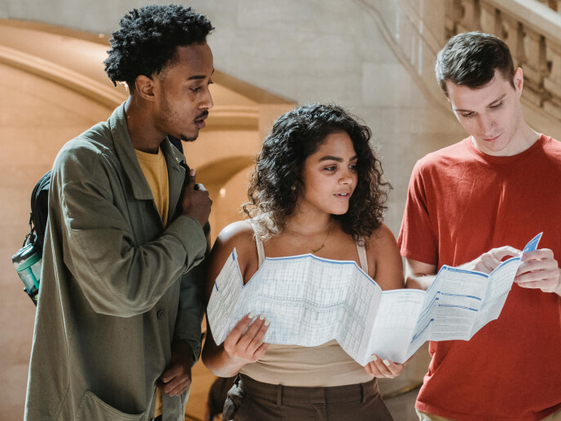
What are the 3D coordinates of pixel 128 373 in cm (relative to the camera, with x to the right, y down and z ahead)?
(-38, 41, 168)

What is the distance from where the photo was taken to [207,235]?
6.27 ft

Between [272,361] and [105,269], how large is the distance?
635 mm

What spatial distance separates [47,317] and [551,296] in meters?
1.37

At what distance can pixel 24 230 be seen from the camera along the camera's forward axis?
7.34 metres

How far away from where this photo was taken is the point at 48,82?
24.3 ft

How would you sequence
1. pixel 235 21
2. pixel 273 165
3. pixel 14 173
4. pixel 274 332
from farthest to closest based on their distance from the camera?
1. pixel 14 173
2. pixel 235 21
3. pixel 273 165
4. pixel 274 332

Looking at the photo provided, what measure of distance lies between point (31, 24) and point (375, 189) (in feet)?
10.6

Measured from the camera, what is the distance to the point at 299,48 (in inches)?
192

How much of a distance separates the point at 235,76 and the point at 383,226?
293 centimetres

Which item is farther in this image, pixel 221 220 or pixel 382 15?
pixel 221 220

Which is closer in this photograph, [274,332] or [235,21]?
[274,332]

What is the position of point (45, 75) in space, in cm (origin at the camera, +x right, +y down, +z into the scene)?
(-255, -147, 733)

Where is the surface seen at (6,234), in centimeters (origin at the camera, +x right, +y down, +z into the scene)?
(-291, 26, 720)

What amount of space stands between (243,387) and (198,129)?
794mm

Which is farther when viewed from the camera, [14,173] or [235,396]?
[14,173]

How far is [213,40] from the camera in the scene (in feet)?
15.3

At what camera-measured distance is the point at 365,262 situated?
199cm

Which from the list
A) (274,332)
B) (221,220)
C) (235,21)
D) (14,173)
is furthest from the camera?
(221,220)

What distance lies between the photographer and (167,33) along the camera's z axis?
1.75m

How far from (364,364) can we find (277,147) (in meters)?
0.74

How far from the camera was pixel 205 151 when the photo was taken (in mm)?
8794

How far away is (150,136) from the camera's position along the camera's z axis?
1.83 metres
